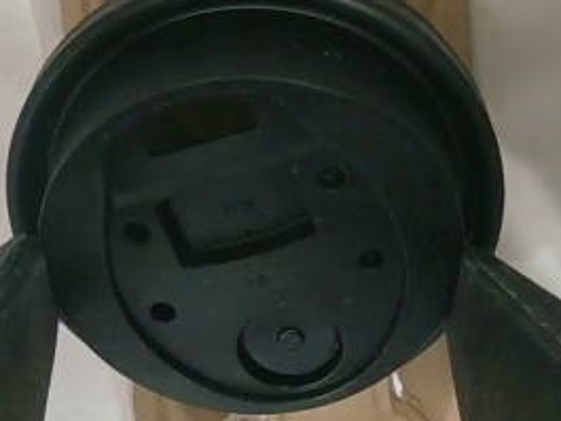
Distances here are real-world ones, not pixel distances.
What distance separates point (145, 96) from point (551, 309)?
0.064 m

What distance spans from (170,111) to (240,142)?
1.2 cm

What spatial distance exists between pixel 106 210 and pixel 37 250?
0.015 metres

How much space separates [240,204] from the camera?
0.135m

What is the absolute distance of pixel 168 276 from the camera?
14.0 centimetres

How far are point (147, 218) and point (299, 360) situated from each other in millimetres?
39

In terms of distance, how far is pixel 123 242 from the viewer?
0.451ft

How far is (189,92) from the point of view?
0.395ft

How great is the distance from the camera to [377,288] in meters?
0.142

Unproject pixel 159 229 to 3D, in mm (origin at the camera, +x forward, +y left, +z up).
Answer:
(136, 20, -3)

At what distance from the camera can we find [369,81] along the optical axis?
0.126 m

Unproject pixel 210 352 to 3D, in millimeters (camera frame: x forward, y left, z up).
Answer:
(149, 12, -25)

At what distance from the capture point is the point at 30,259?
0.434 feet

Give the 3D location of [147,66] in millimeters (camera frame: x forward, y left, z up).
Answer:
(126, 20, 22)

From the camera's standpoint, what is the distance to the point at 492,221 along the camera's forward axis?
5.64 inches

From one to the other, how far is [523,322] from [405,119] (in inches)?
1.40

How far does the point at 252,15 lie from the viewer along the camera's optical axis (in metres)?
0.130

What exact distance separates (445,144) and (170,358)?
61 millimetres
